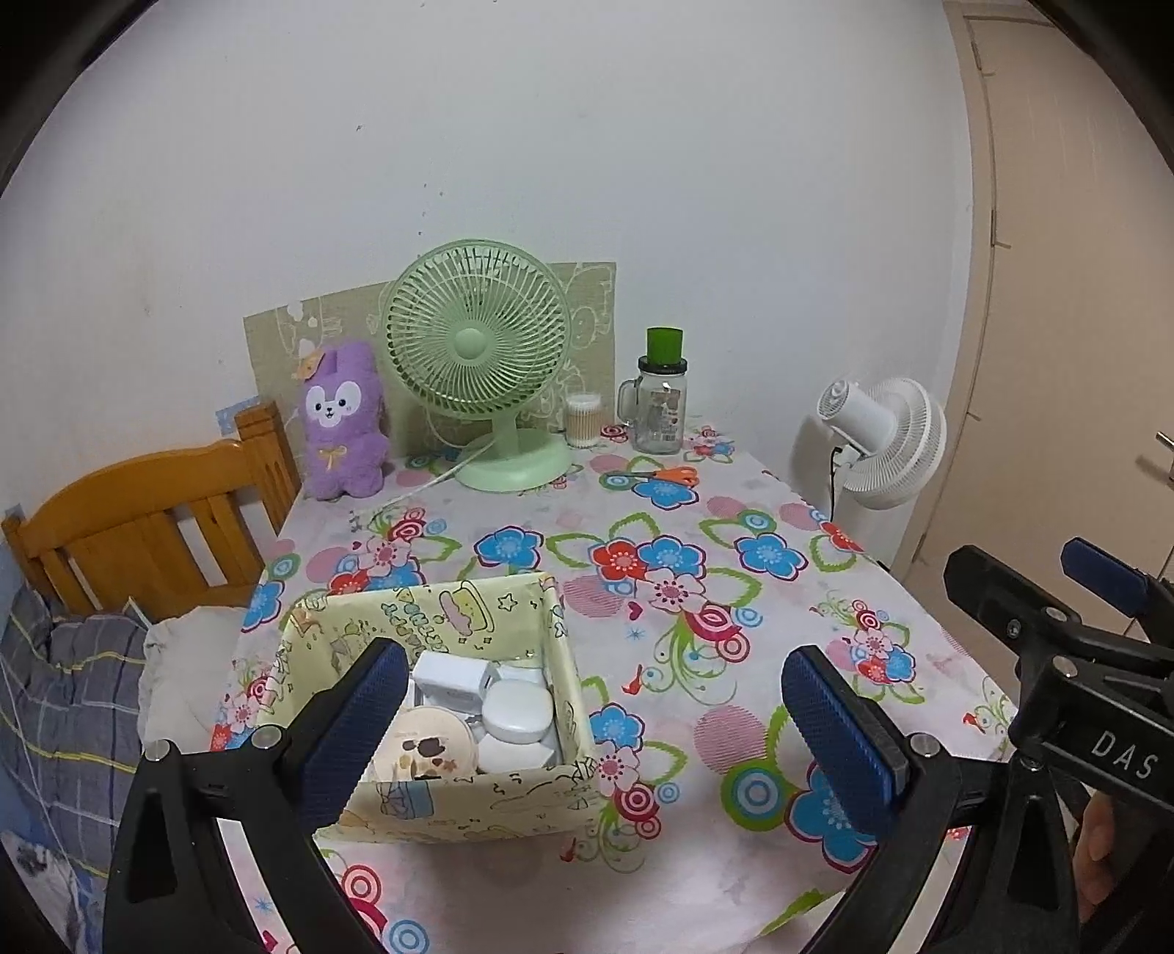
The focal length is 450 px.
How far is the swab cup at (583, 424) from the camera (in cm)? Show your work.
True size ≈ 8.6 cm
Edges: (583, 393), (583, 448)
Size in pixels = 448 − 393 = 55 px
Distance = focal length × true size ÷ size in pixels = 450 × 8.6 ÷ 55 = 70.4 cm
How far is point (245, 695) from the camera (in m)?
0.30
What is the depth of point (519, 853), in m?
0.23
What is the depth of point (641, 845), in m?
0.23
